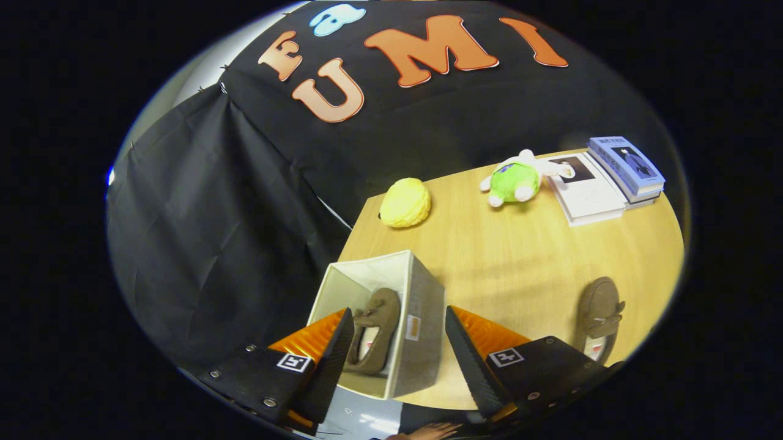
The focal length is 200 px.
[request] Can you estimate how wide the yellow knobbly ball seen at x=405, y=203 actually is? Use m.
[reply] About 0.144 m, judging by the image.
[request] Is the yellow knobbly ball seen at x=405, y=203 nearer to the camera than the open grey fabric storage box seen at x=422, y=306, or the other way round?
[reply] Pretty sure it's the open grey fabric storage box.
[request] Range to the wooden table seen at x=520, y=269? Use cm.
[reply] It's 34.2 cm away.
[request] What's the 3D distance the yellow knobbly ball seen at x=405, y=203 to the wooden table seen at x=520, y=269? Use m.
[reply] Straight line: 0.349 m.
